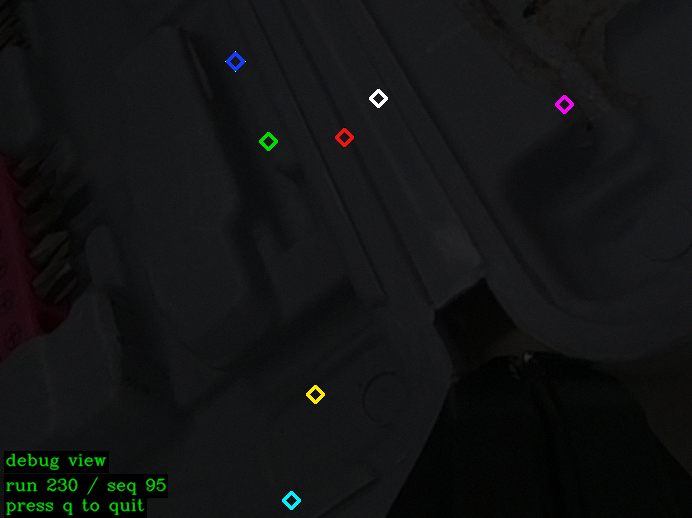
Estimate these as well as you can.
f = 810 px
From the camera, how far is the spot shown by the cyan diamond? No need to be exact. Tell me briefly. I'd say 0.12 m.
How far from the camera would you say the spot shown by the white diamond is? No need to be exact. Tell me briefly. It's about 0.12 m away.
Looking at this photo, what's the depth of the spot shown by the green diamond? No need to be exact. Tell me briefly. 0.13 m from the camera.
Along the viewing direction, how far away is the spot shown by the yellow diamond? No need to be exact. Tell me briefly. It's roughly 0.12 m from the lens.
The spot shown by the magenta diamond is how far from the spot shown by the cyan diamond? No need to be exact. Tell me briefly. Around 0.07 m, point to point.
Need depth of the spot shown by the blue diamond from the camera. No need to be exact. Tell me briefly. Looks like 0.15 m.
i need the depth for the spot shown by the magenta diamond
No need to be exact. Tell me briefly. Its depth is about 0.10 m.
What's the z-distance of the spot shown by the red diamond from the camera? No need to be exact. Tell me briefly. It's about 0.12 m away.
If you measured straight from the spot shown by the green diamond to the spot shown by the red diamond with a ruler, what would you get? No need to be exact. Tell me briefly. I'd say 0.02 m.
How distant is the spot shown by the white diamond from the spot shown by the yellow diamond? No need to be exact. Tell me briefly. Just about 0.04 m.
